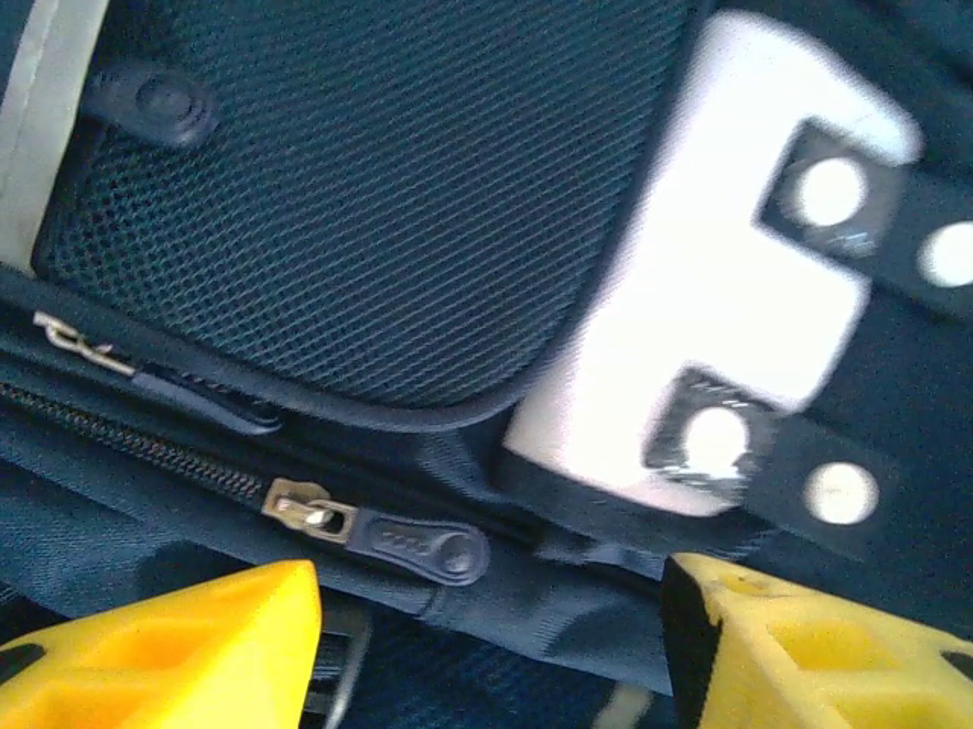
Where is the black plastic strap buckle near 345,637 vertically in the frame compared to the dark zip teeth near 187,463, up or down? down
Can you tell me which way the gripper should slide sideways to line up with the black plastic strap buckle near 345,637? left
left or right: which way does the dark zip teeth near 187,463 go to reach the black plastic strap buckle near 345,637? right
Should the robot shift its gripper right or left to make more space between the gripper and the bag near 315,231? right
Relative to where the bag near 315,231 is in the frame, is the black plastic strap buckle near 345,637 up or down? down
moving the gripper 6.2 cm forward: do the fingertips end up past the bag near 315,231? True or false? true
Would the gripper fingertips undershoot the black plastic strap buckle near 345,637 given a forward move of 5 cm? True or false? false
